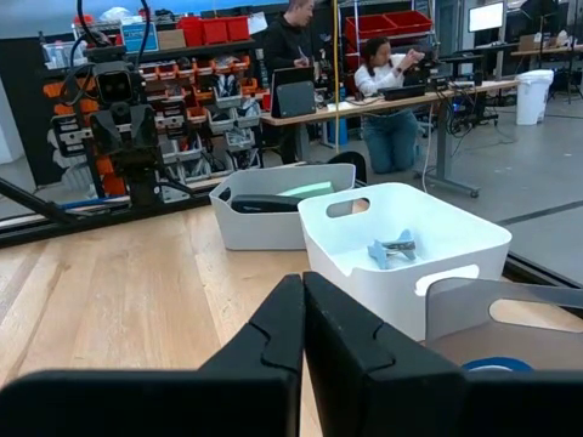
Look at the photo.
(1) How much distance separates the camera from the spot at [347, 132] in m?
Solution: About 3.848 m
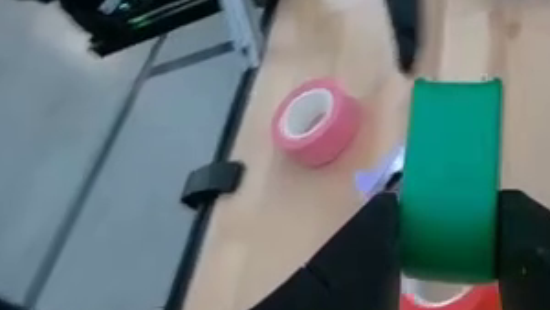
(2) How much distance separates the camera from the spot at [145, 33] in m?
Solution: About 0.718 m
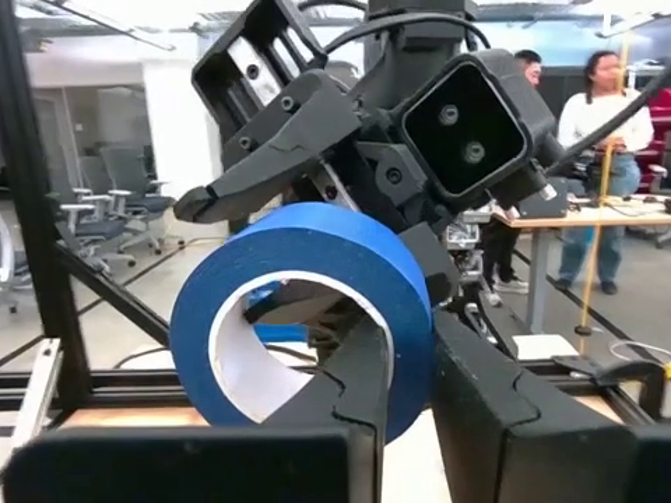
(3) How much distance separates the camera from the spot at [506, 168] in m?
Solution: About 0.176 m
